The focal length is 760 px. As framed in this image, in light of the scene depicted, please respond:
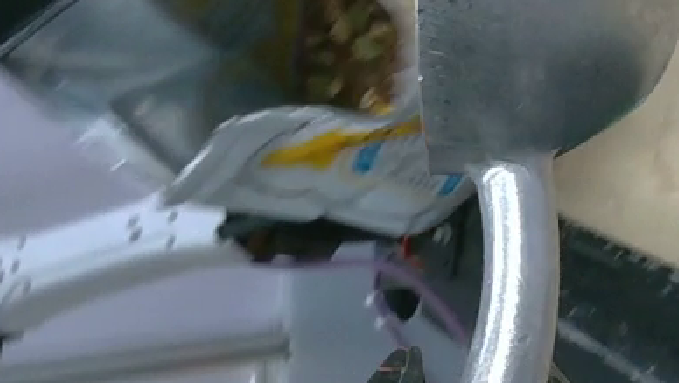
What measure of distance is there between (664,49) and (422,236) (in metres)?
0.501

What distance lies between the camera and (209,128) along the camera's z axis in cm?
35.6

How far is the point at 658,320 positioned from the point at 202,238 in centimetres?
32.5

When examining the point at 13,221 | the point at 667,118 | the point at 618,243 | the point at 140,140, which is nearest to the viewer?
the point at 140,140

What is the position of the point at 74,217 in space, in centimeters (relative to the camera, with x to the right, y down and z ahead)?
(-26.1, 3.0, 82.7)

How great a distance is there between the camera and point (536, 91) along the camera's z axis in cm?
10.9

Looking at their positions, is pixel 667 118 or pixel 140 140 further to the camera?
pixel 667 118

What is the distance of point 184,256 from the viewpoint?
57.8cm

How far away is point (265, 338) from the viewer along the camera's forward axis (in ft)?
3.087

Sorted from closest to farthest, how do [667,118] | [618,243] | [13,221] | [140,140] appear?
1. [140,140]
2. [667,118]
3. [618,243]
4. [13,221]

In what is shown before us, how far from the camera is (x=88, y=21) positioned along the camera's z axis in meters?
0.359

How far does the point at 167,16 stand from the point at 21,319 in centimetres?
33.1

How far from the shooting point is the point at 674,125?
37.6 centimetres

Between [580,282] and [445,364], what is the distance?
183 millimetres

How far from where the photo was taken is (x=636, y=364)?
39.9 centimetres

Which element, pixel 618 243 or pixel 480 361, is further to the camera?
pixel 618 243

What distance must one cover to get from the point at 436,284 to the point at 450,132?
496mm

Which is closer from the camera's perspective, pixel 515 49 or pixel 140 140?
pixel 515 49

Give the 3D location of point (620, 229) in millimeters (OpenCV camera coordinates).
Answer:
(161, 21, 416)

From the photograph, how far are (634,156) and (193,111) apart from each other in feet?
0.752

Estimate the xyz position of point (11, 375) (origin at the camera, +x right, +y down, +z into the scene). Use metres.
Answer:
(-0.330, 0.191, 0.832)

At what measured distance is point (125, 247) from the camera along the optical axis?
0.579 metres

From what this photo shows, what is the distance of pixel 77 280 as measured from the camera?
1.918 feet
